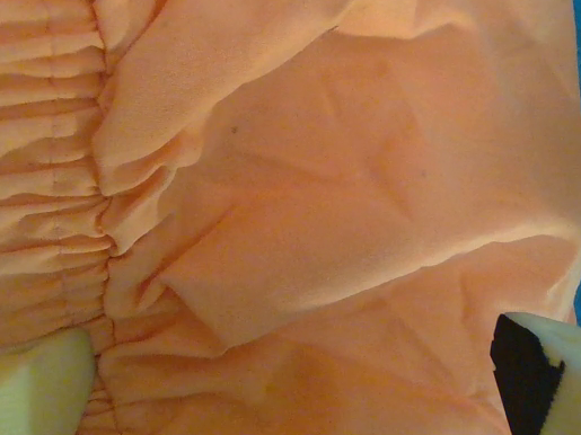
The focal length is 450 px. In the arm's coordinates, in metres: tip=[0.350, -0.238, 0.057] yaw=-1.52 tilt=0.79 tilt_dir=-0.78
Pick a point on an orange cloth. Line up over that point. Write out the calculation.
Orange cloth: at (264, 143)
Where the gripper would land: (277, 332)
Error right in the picture ≈ 0.002 m
Error up in the picture ≈ 0.043 m
Picture right, in the arm's axes = (cos(yaw), sin(yaw)) = (cos(-1.52), sin(-1.52)) = (0.051, -0.999)
Picture up, in the arm's axes = (-sin(yaw), cos(yaw)) = (0.999, 0.051)
Move = error right × picture right + error up × picture up = 0.002 × (0.051, -0.999) + 0.043 × (0.999, 0.051) = (0.043, 0.000) m
Target = tip + move = (0.350, -0.238) + (0.043, 0.000) = (0.393, -0.238) m
Length of the move = √(0.043² + 0.000²) = 0.043 m
Lined up to begin with (within 0.02 m)? 0.043 ≥ 0.02, so no
